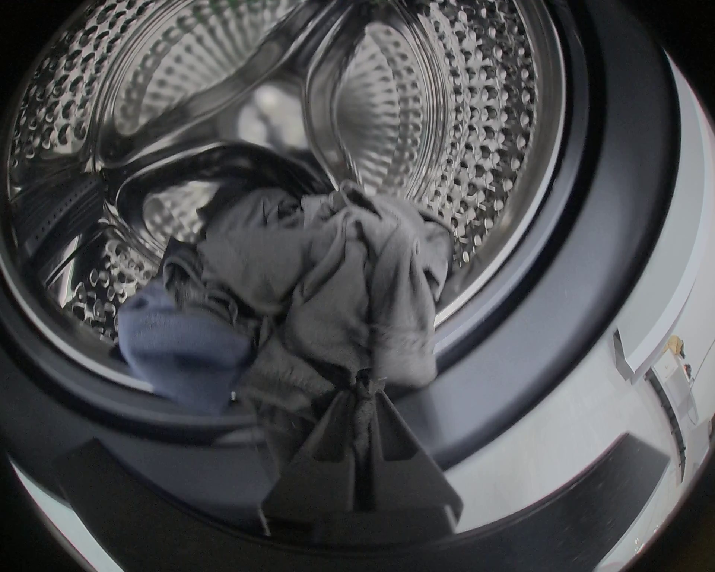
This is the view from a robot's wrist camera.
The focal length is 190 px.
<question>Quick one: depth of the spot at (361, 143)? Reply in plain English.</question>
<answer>0.248 m, roughly.</answer>
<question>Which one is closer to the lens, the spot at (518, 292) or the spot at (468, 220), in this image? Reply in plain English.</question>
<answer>The spot at (518, 292), it seems.</answer>
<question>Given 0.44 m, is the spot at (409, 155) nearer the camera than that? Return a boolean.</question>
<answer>True</answer>
